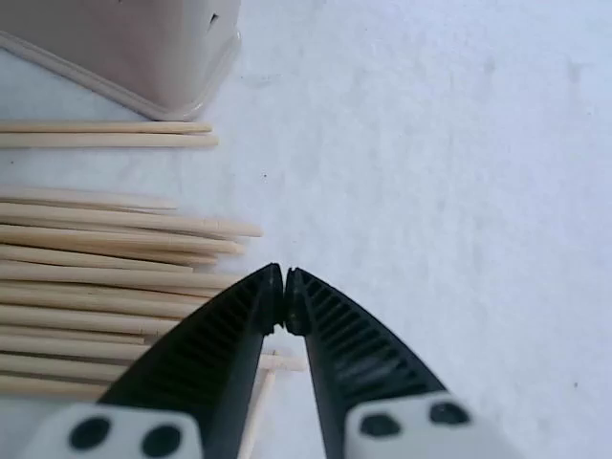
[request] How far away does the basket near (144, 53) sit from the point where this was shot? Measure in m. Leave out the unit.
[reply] 0.161
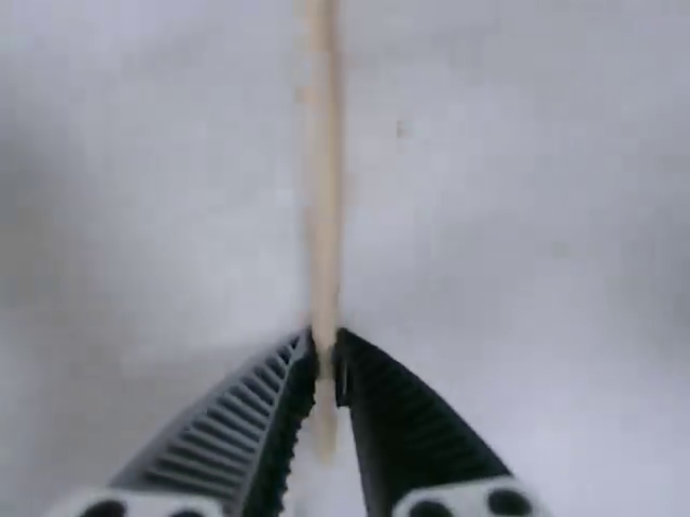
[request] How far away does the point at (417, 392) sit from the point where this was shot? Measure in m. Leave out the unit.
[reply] 0.104
